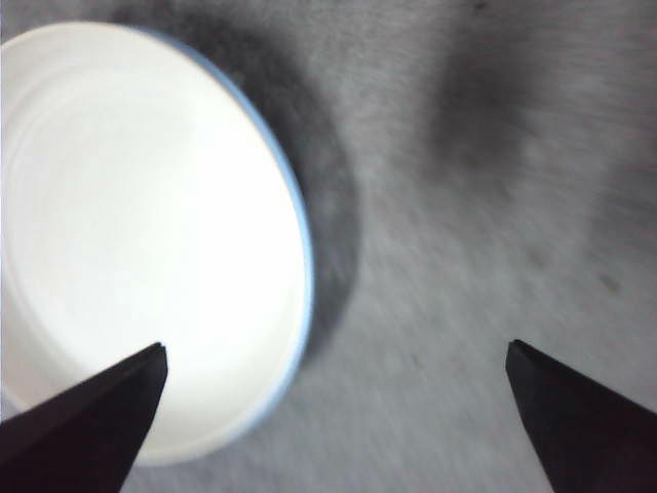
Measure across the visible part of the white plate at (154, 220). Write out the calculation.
Actual size ≈ 18.7 cm
Edges: (157, 36), (157, 462)
Size in the image = 462 - 36 = 426 px
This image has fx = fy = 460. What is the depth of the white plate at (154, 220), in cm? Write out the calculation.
Depth = focal length * actual size / size in the image = 460 * 18.7 / 426 = 20.2 cm
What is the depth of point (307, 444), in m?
0.227
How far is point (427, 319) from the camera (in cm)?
18.9
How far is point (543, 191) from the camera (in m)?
0.162
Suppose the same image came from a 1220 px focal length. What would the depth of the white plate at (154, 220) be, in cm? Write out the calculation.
Depth = focal length * actual size / size in the image = 1220 * 18.7 / 426 = 53.6 cm
